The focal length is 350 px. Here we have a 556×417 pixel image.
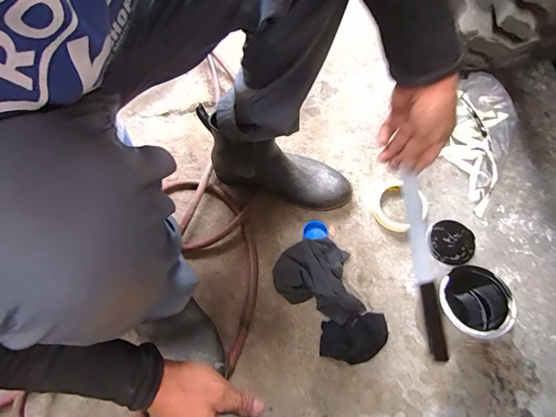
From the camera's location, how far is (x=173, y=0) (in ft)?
1.231

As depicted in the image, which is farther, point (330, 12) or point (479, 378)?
point (479, 378)

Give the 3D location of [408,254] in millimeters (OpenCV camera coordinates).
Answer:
(232, 82, 612)

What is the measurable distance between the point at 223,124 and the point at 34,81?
0.332 meters

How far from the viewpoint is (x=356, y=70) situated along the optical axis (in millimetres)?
810

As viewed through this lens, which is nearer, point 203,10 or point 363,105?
point 203,10

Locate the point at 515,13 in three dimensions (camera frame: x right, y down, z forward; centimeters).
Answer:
(30.6, -25.1, 45.0)

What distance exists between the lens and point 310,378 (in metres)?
0.525

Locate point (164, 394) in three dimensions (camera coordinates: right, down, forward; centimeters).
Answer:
(-10.7, 17.6, 33.0)

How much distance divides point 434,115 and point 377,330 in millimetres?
342

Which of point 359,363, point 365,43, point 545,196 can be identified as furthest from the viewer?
point 365,43

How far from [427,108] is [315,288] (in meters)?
0.312

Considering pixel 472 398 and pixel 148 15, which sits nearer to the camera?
pixel 148 15

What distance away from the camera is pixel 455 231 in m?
0.622

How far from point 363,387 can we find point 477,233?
34.3 cm

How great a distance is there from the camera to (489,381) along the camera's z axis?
1.689 feet

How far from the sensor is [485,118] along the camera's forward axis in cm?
66.7

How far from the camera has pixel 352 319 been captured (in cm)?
55.2

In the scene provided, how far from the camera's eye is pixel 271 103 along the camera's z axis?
48.3 centimetres

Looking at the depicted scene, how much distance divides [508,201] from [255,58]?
0.536 metres

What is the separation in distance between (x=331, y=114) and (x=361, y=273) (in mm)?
352

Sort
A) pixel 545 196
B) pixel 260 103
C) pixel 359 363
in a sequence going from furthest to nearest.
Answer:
1. pixel 545 196
2. pixel 359 363
3. pixel 260 103

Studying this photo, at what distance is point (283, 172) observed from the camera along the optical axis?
2.013 ft
